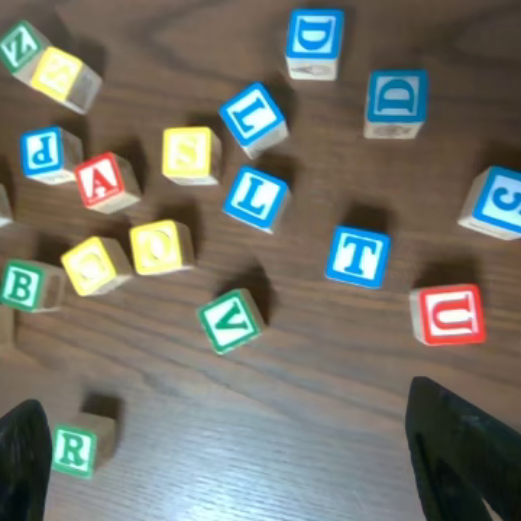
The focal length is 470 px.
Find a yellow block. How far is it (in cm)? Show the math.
Pixel: (61, 65)
Edges: (46, 93), (65, 54)
Size in the image = √((65 − 46)² + (93 − 54)²) = 43 px
True size ≈ 2.9 cm
Distance from the camera = focal length × true size / size in the image = 470 × 2.9 / 43 = 31.7 cm
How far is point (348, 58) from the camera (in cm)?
29.8
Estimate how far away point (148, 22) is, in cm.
33.4
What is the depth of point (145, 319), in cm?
32.4
